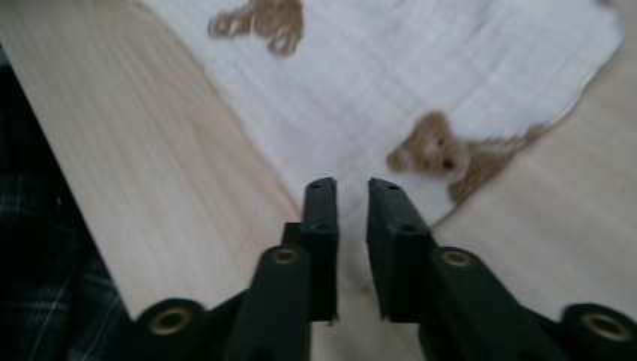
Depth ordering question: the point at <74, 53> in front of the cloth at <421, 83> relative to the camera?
Nope
